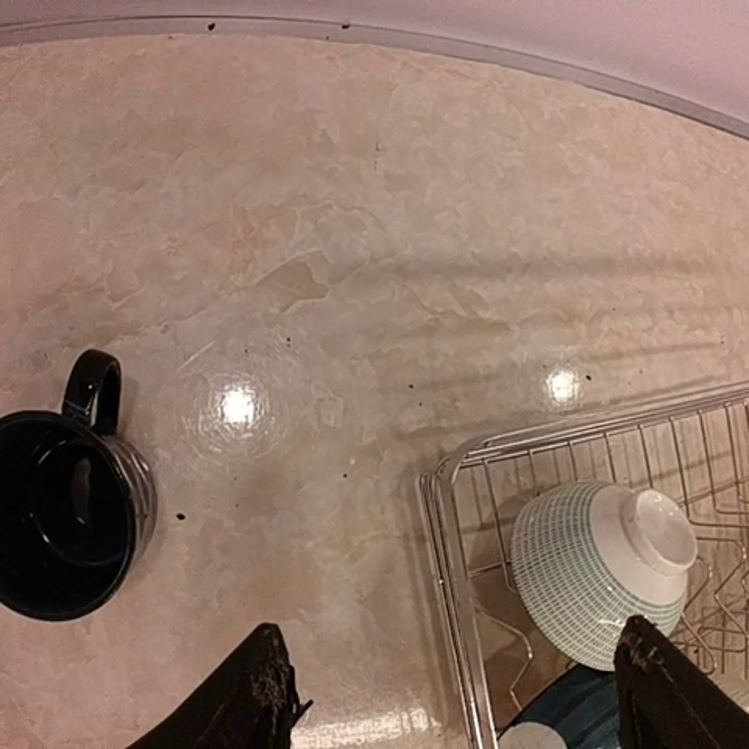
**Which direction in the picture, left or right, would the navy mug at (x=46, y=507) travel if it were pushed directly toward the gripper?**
right

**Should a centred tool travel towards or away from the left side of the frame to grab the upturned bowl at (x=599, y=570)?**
away from

